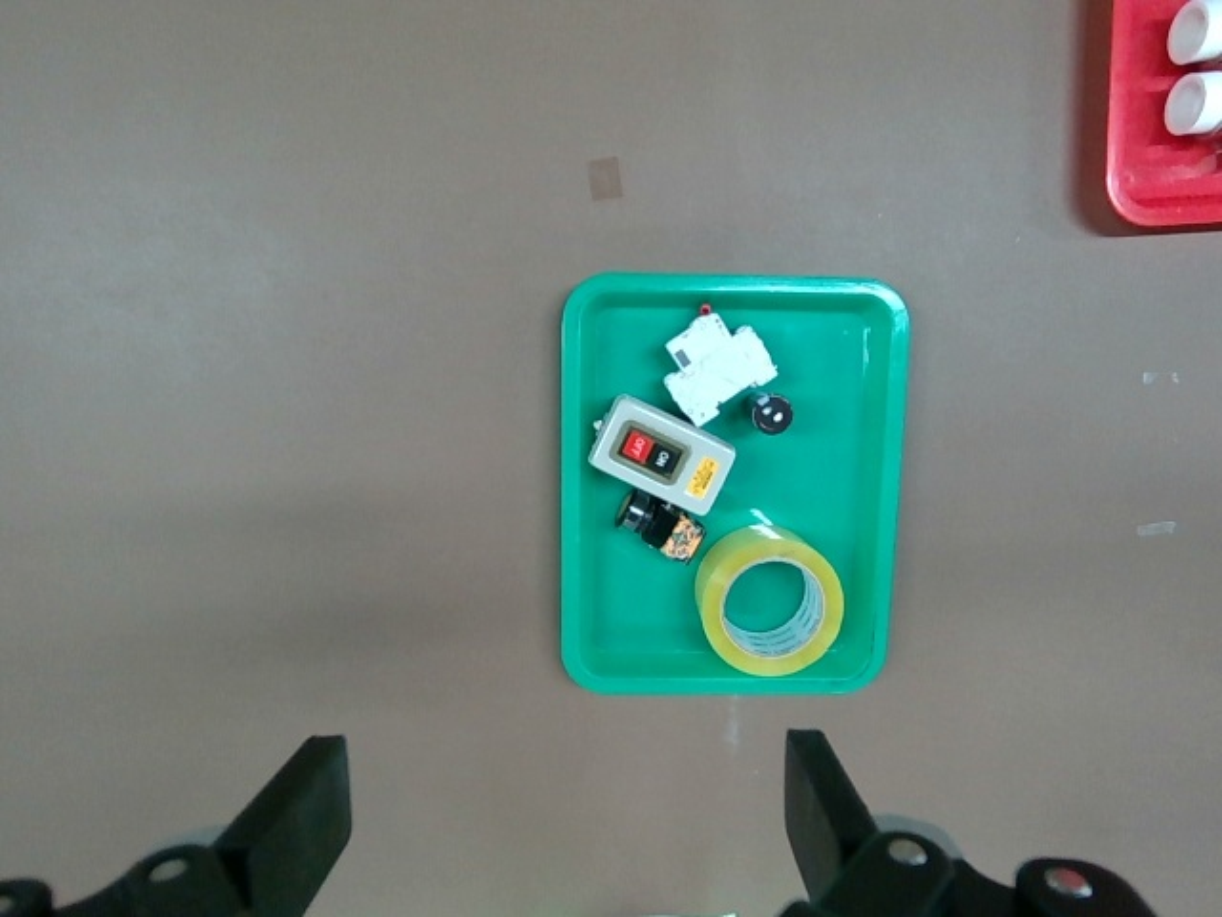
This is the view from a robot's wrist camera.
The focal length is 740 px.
Input: Would the claim that the green plastic tray at x=821, y=478 is larger than the tape at x=783, y=650 be incorrect for the real objects?
A. yes B. no
Output: B
Input: Which would leave more of the scene visible when the robot holds it up to its camera, the tape at x=783, y=650 or the green plastic tray at x=821, y=478?
A. the tape B. the green plastic tray
Output: A
